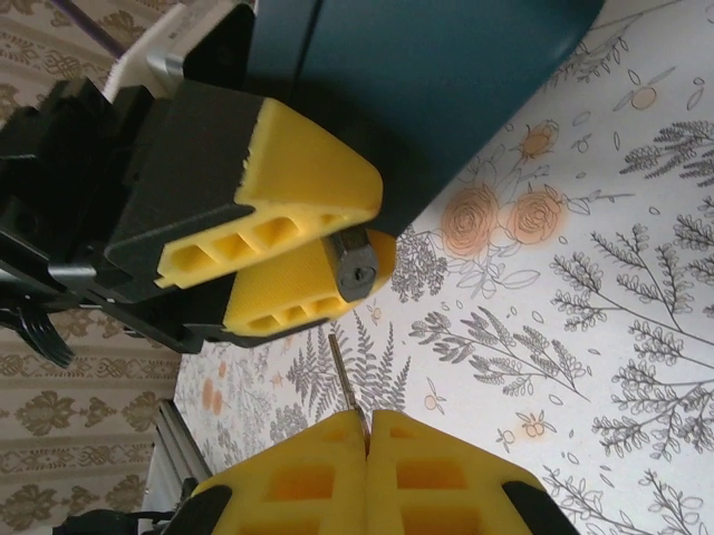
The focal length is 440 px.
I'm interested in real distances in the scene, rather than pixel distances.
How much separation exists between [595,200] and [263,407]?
1.111 feet

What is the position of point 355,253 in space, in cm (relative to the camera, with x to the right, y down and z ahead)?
(-0.1, -0.4, 12.3)

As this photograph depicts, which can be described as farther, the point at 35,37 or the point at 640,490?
the point at 35,37

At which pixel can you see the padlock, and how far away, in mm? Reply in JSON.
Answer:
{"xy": [446, 89], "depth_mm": 110}

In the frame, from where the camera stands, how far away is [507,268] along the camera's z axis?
21.9 centimetres

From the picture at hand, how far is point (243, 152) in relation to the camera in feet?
0.353

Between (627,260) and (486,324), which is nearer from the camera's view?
(627,260)

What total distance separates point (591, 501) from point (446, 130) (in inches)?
6.08

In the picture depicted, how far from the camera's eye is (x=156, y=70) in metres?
0.160

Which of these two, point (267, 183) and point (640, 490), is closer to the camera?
point (267, 183)

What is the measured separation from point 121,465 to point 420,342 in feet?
2.210

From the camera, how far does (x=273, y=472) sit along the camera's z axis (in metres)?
0.069

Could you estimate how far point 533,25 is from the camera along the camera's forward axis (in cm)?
9.1

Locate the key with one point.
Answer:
(339,362)

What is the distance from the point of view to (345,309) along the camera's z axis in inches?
6.25

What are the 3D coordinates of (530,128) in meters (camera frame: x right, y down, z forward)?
(0.086, -0.070, 0.220)

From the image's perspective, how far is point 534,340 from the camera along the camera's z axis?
20.0 centimetres

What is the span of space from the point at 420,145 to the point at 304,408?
11.08 inches

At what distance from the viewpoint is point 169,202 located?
0.344 ft
